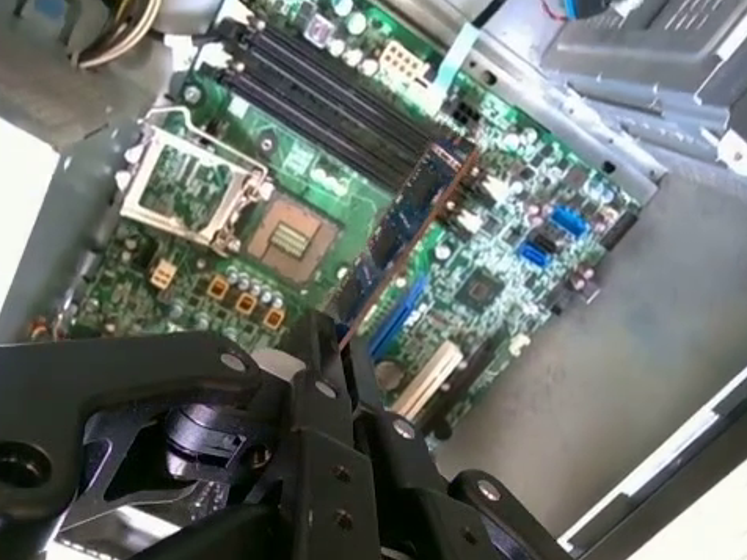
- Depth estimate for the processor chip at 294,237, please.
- 34.5 cm
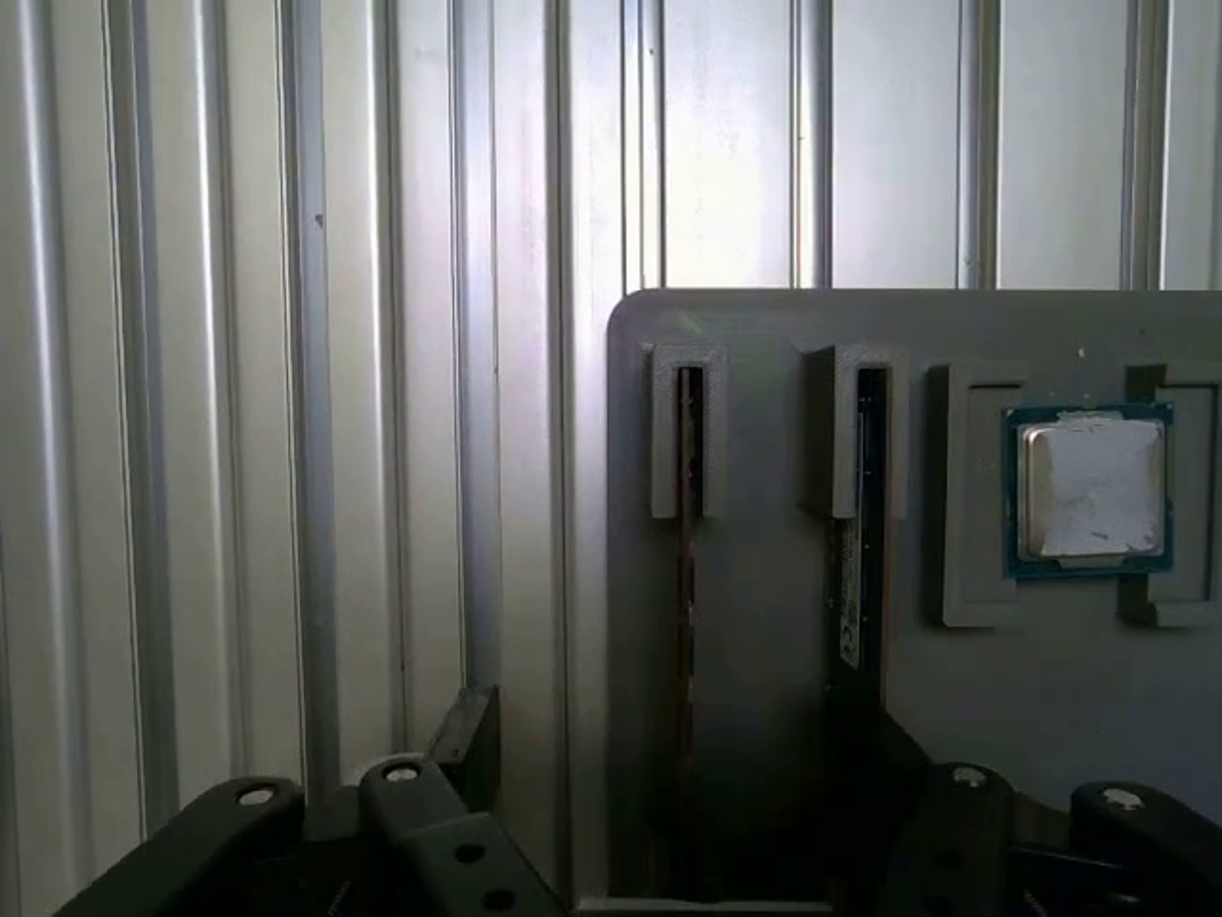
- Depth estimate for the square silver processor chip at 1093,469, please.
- 16.0 cm
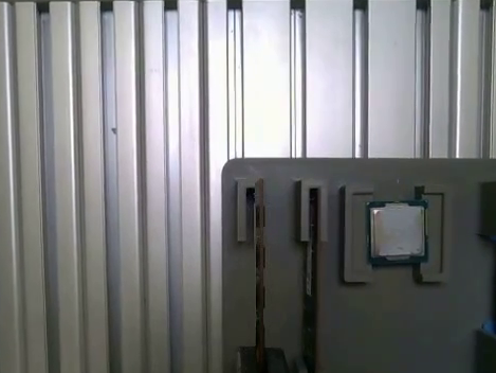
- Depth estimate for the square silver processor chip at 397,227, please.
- 24.6 cm
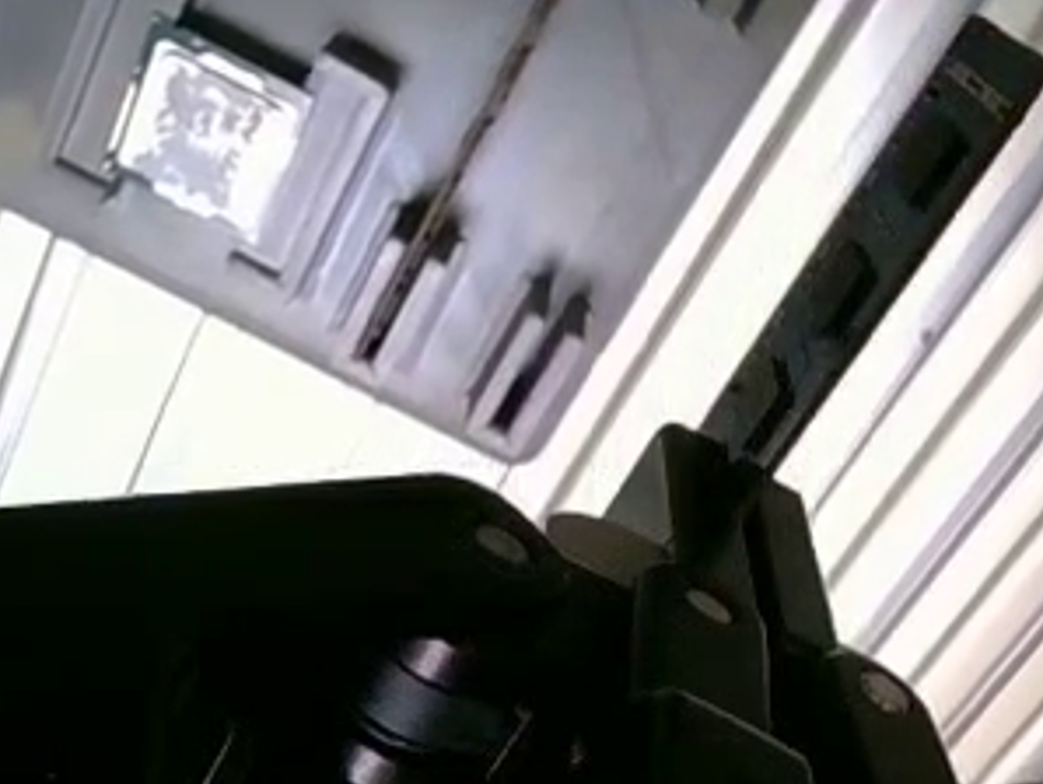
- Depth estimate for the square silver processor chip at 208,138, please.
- 30.8 cm
